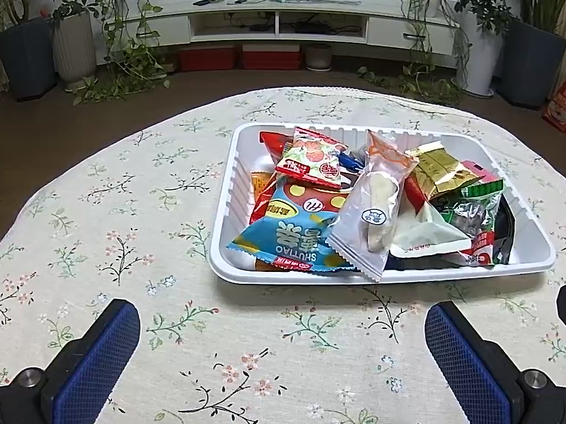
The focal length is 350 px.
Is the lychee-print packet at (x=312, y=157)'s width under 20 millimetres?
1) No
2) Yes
1) No
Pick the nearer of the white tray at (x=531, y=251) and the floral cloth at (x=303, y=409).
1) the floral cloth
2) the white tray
1) the floral cloth
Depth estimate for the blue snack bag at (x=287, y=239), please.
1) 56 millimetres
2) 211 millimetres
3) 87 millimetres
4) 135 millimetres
2) 211 millimetres
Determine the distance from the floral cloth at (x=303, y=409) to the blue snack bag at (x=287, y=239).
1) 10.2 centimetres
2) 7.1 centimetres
1) 10.2 centimetres
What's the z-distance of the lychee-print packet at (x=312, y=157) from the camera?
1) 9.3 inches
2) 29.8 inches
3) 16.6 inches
1) 9.3 inches
